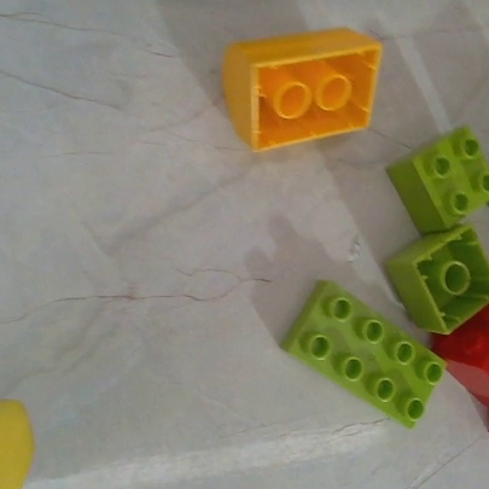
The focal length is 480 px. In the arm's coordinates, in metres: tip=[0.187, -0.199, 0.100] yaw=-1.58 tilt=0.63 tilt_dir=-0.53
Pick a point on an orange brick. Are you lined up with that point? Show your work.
Orange brick: pixel (304, 87)
Where the gripper would land, going straight down: (187, 361)
Error right in the image ≈ 0.033 m
Error up in the image ≈ 0.093 m
Image right, in the arm's axes = (cos(yaw), sin(yaw)) = (cos(-1.58), sin(-1.58)) = (-0.009, -1.000)
Image up, in the arm's axes = (-sin(yaw), cos(yaw)) = (1.000, -0.009)
Move = error right · image right + error up · image up = 0.033 · (-0.009, -1.000) + 0.093 · (1.000, -0.009) = (0.093, -0.034) m
New position = tip + move = (0.187, -0.199) + (0.093, -0.034) = (0.280, -0.233) m
Distance to move = √(0.093² + (-0.034)²) = 0.099 m
Lined up (within 0.02 m)? 0.099 ≥ 0.02, so no
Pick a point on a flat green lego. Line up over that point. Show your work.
Flat green lego: pixel (366, 351)
Where the gripper would land, going straight down: (187, 361)
Error right in the image ≈ 0.067 m
Error up in the image ≈ 0.002 m
Image right, in the arm's axes = (cos(yaw), sin(yaw)) = (cos(-1.58), sin(-1.58)) = (-0.009, -1.000)
Image up, in the arm's axes = (-sin(yaw), cos(yaw)) = (1.000, -0.009)
Move = error right · image right + error up · image up = 0.067 · (-0.009, -1.000) + 0.002 · (1.000, -0.009) = (0.001, -0.067) m
New position = tip + move = (0.187, -0.199) + (0.001, -0.067) = (0.188, -0.266) m
Distance to move = √(0.001² + (-0.067)²) = 0.067 m
Already lined up (within 0.02 m)? 0.067 ≥ 0.02, so no
